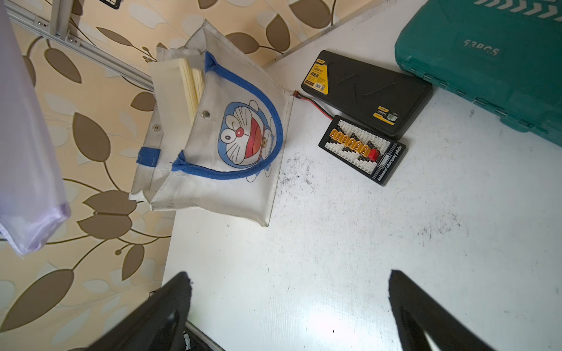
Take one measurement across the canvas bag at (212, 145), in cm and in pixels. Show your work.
Physical span ≈ 28.1 cm
Edge pixels: (200, 207), (233, 44)
Span in pixels = sqrt((233 - 200)^2 + (207 - 44)^2) = 166 px
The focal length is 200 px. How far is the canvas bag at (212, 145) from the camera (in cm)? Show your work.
Distance = focal length * physical span / span in pixels = 200 * 28.1 / 166 = 33.9 cm
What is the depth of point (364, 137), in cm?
33.7
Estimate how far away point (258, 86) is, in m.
0.405
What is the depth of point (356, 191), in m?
0.343
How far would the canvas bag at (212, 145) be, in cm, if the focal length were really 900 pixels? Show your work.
Distance = focal length * physical span / span in pixels = 900 * 28.1 / 166 = 152.3 cm
